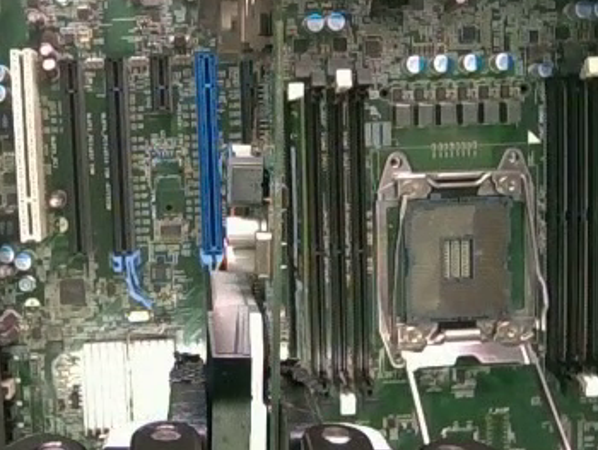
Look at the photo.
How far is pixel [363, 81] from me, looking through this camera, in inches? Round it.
12 inches
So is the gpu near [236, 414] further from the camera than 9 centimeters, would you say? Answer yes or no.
yes
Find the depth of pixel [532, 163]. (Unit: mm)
334 millimeters
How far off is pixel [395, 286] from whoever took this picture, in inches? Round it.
13 inches
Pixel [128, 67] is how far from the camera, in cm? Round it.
30 centimeters
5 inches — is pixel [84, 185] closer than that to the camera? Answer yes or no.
no
